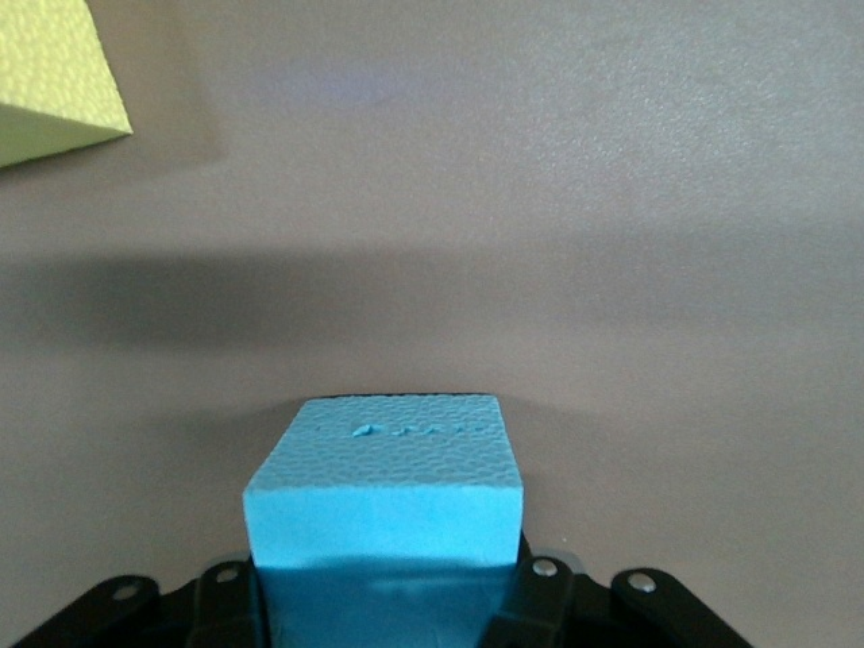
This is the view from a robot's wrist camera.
Prompt: What's the depth to the light blue block at (373,479)? A rough figure will do.
Response: 11cm

Prompt: How about the light blue block at (373,479), does it exceed 3cm across?
Response: yes

